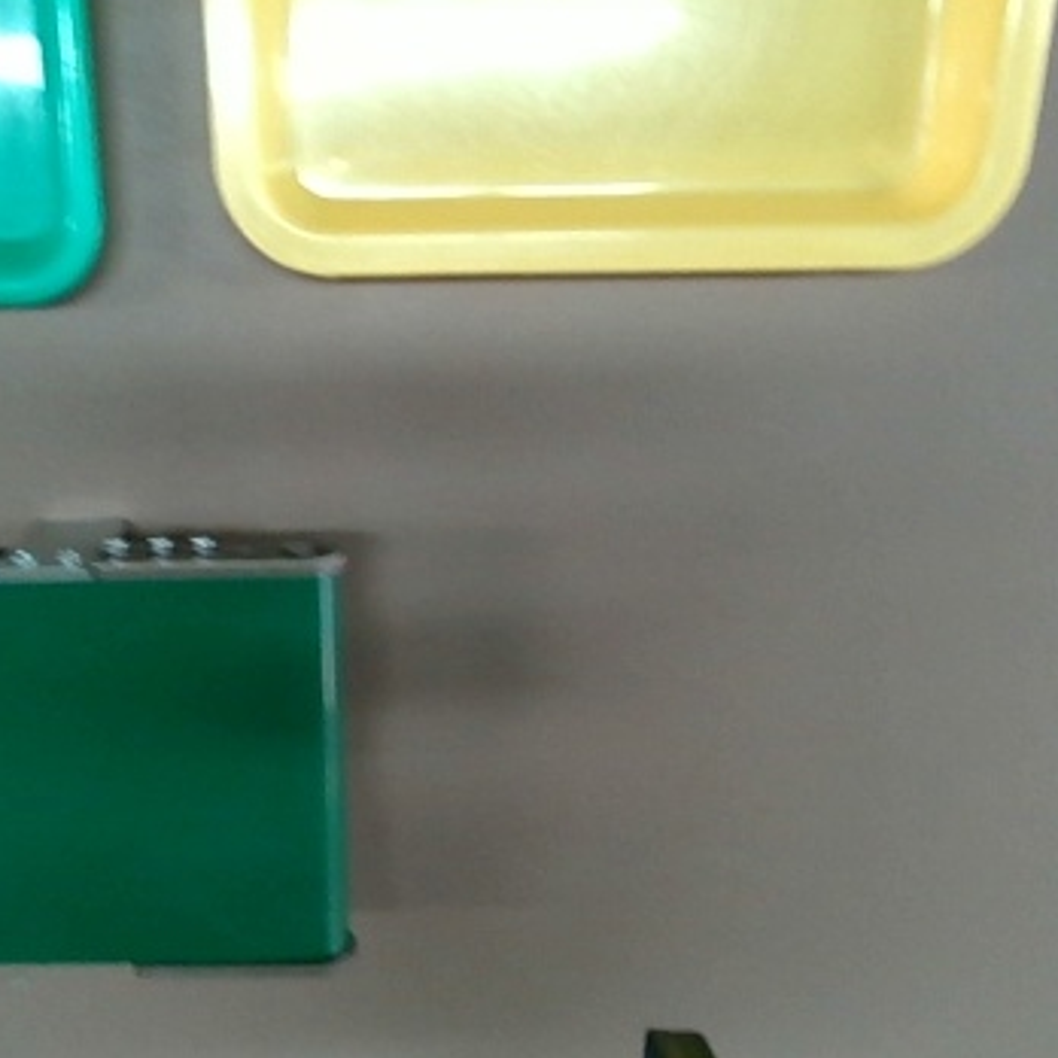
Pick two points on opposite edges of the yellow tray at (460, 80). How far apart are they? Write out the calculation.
Physical size ~ 26.7 cm
Edges: (211, 86), (1041, 86)
Size in pixels = 1041 - 211 = 830 px
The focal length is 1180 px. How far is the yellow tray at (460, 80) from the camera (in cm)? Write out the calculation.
Depth = focal length * physical size / size in pixels = 1180 * 26.7 / 830 = 38.0 cm
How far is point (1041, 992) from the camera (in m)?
0.520
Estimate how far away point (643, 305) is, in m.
0.421
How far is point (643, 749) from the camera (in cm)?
48.0
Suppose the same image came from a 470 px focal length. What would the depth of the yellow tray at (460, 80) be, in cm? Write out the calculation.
Depth = focal length * physical size / size in pixels = 470 * 26.7 / 830 = 15.1 cm
